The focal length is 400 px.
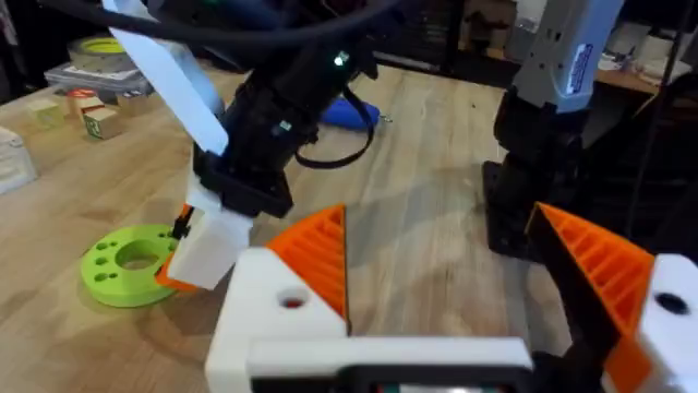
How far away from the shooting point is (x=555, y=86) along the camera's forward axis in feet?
1.25

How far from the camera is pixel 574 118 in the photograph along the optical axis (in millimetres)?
401

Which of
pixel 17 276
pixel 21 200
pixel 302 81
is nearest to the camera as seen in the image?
pixel 302 81

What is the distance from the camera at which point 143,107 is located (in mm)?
601

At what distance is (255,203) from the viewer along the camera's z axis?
25.6 centimetres

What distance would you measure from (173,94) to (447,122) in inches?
22.28

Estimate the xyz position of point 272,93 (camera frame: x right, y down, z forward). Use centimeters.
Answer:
(-4.5, -6.5, 24.1)

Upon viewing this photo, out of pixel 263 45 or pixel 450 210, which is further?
pixel 450 210

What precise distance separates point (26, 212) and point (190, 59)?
295mm

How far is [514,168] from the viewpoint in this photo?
17.83 inches

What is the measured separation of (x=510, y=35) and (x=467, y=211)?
1.22m

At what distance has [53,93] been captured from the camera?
621mm

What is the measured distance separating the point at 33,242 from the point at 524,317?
0.46 metres

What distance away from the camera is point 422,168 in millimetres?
570

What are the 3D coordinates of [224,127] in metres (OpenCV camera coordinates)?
(-0.079, -0.047, 0.256)

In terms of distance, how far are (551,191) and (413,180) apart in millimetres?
169

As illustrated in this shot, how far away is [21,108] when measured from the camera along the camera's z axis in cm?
57.5

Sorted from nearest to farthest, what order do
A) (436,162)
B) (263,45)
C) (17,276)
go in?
(263,45)
(17,276)
(436,162)

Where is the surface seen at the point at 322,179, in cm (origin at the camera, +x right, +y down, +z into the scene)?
(-3.1, -2.7, 51.5)

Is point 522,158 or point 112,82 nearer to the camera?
point 522,158

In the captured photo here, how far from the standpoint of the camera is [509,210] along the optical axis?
18.46 inches

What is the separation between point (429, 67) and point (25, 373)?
1.45 m

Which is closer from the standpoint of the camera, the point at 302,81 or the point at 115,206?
the point at 302,81
